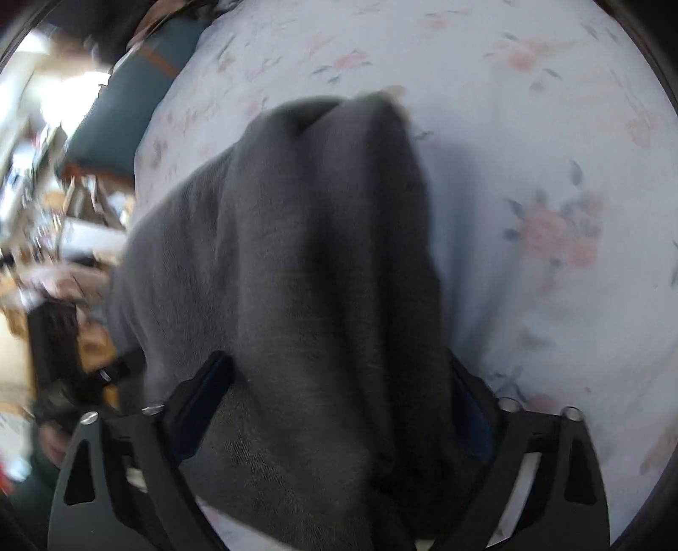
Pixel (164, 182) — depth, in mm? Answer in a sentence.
Measured from the camera, pixel (164, 182) is 281 millimeters away.
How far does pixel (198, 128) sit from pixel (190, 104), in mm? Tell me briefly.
Straight-line distance, pixel (190, 104) to pixel (198, 128): 110 millimeters.
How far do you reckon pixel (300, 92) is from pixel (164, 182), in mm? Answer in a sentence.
The actual distance between pixel (300, 92) and pixel (164, 182) is close to 239 millimeters.
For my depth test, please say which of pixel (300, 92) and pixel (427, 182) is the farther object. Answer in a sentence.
As for pixel (300, 92) and pixel (427, 182), the farther away is pixel (300, 92).
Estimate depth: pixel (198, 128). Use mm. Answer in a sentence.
From the lens, pixel (198, 128) is about 251 millimeters away.
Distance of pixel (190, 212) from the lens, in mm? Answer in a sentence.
From the lens, pixel (190, 212) is about 114 millimeters away.
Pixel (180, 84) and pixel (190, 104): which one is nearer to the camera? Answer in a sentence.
Between pixel (180, 84) and pixel (190, 104), the lens is nearest to pixel (190, 104).
